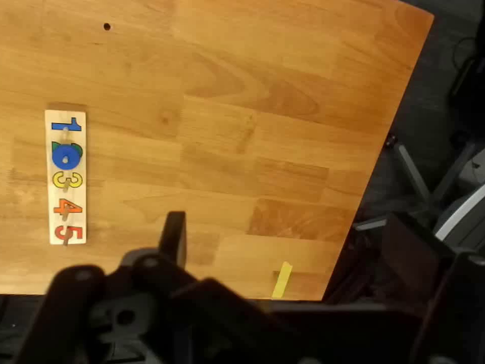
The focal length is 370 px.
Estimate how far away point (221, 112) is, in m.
0.59
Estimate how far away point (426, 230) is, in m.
0.14
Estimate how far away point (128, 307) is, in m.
0.11
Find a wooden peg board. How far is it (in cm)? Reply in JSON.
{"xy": [64, 122], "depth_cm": 53.1}
